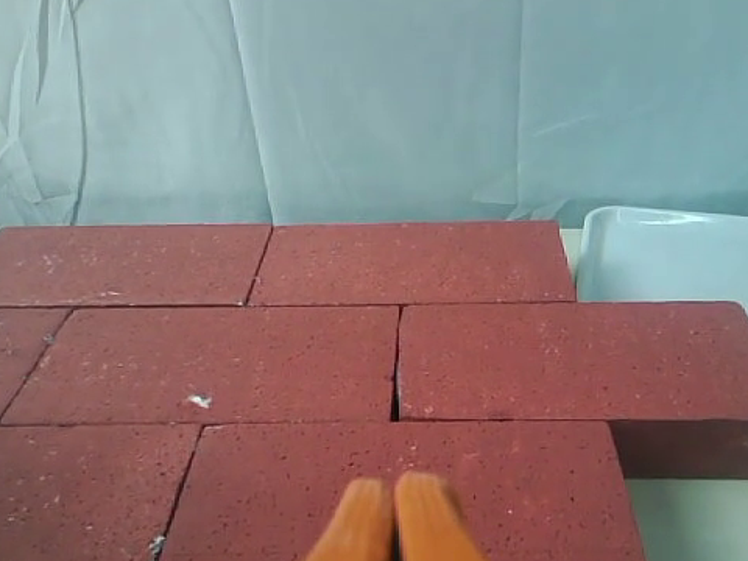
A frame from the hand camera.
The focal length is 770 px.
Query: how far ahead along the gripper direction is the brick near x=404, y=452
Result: 279 millimeters more.
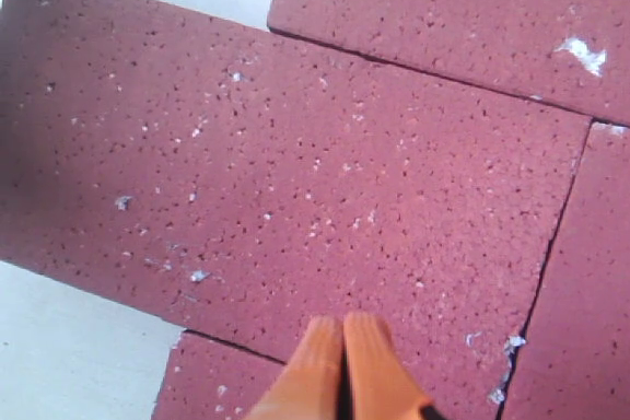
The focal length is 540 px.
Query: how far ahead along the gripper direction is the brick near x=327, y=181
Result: 95 millimeters more.
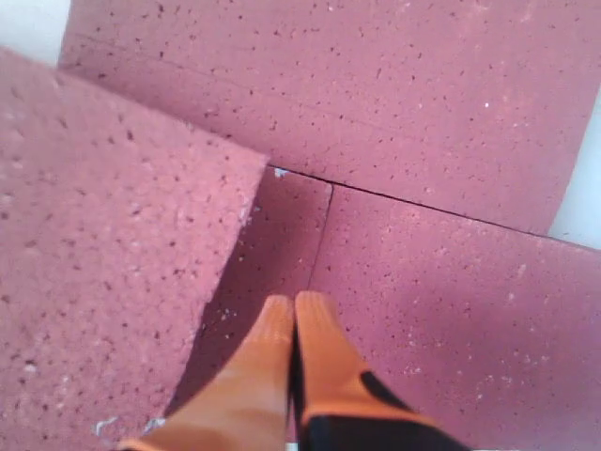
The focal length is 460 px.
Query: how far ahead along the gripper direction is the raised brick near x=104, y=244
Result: 16 millimeters more.
